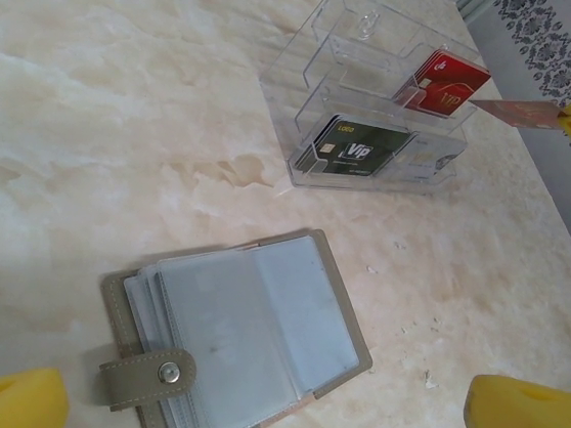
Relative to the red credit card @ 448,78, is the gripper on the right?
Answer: no
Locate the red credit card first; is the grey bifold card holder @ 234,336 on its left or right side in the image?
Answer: left
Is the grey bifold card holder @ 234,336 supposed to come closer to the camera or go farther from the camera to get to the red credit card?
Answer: farther
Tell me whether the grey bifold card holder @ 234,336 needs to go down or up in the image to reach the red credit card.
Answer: up
